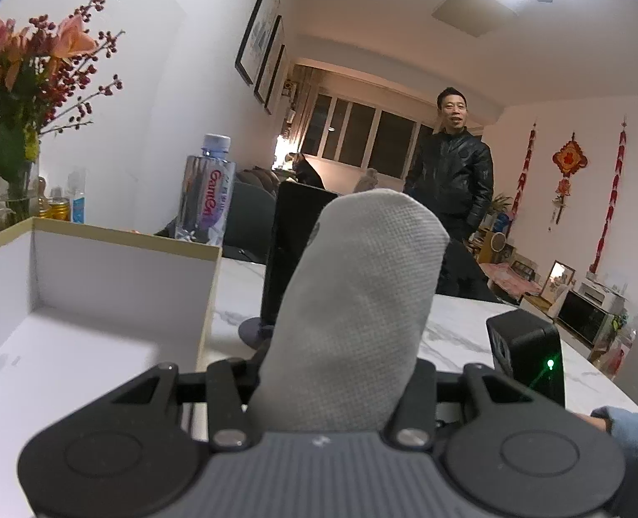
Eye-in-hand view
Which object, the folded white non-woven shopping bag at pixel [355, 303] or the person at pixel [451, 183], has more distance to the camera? The person.
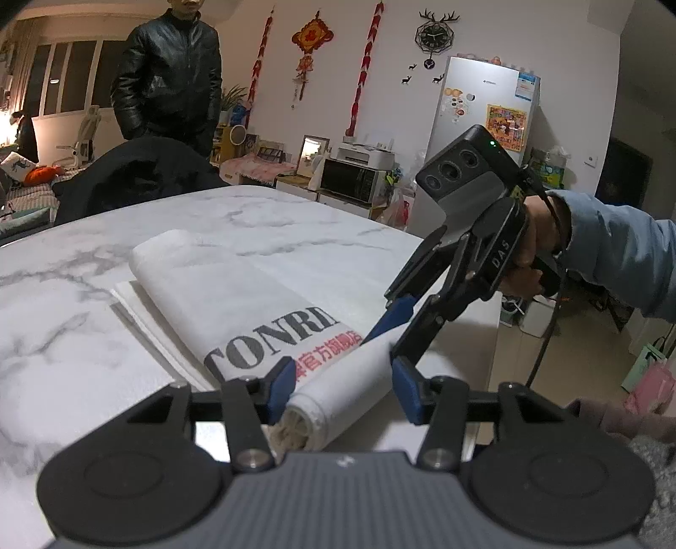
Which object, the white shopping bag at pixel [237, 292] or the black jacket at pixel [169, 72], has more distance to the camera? The black jacket.
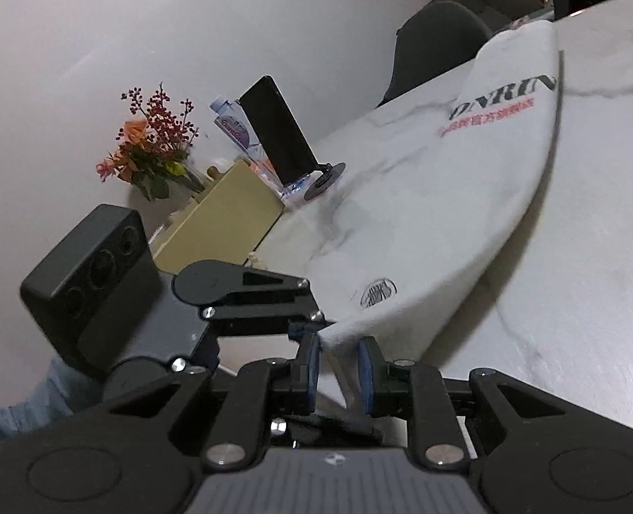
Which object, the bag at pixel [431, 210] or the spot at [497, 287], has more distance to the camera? The bag at pixel [431, 210].
